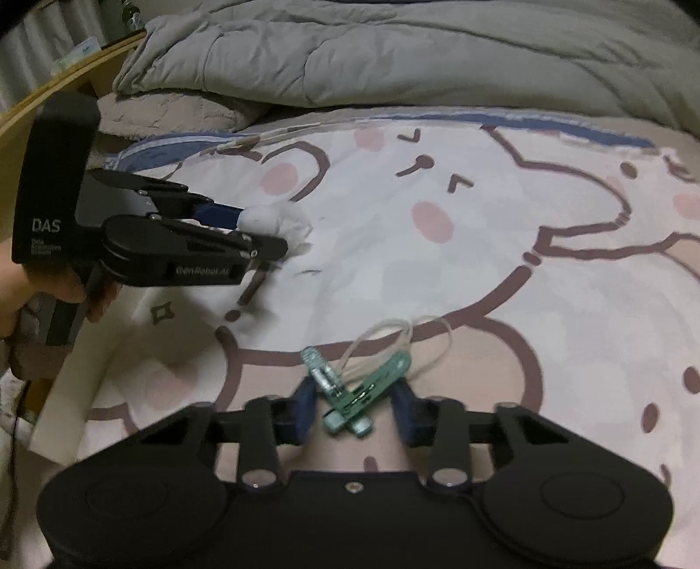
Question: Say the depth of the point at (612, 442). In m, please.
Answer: 0.127m

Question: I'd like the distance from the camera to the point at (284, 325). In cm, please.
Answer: 21.8cm

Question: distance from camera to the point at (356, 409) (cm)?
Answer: 13.7cm

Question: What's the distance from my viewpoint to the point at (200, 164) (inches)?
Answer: 15.5in

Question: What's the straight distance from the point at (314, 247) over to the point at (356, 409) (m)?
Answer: 0.157m

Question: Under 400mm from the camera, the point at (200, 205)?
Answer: yep

